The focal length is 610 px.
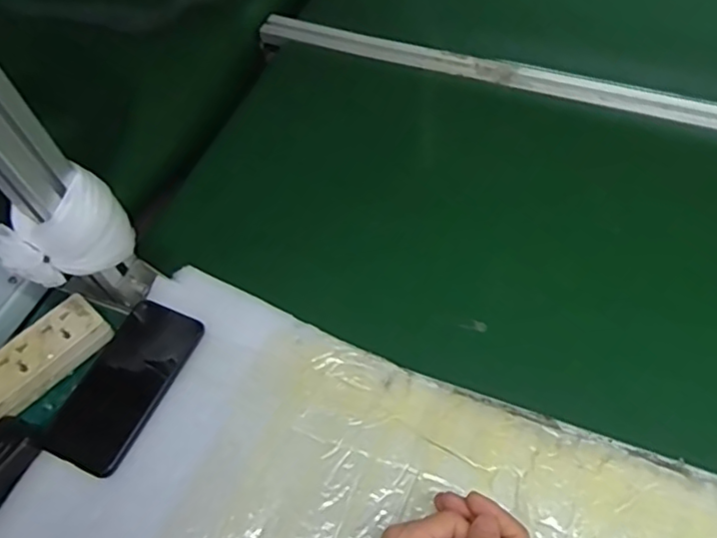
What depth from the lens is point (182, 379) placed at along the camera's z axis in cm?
57.0

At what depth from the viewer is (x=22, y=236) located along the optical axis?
1.700ft

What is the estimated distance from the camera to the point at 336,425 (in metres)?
0.533

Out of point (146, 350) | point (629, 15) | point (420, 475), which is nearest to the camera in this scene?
point (420, 475)

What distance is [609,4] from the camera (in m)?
1.021

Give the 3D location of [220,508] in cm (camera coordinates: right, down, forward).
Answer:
(-11.3, 19.8, 50.9)

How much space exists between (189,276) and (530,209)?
1.409ft

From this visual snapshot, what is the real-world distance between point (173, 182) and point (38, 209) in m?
0.247

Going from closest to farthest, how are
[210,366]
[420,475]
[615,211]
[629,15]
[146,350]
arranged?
[420,475] → [210,366] → [146,350] → [615,211] → [629,15]

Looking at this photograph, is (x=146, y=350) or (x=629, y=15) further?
(x=629, y=15)

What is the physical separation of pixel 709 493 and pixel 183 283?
0.500 m

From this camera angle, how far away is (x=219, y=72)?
834 millimetres

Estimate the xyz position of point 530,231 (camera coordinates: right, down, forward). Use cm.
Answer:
(22.3, -4.8, 78.0)

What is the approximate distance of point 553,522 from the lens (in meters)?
0.473

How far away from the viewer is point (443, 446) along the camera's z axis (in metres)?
0.513

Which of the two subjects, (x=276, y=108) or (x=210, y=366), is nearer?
(x=210, y=366)

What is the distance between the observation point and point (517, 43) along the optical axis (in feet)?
3.570

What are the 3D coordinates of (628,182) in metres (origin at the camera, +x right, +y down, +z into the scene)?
(0.335, -0.107, 0.741)

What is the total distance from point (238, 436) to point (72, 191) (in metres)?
0.245

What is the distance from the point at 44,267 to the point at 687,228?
2.268 ft

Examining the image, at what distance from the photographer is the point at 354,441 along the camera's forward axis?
0.524 meters

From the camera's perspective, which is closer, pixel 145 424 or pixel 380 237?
pixel 145 424

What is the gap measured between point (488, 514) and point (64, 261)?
393mm
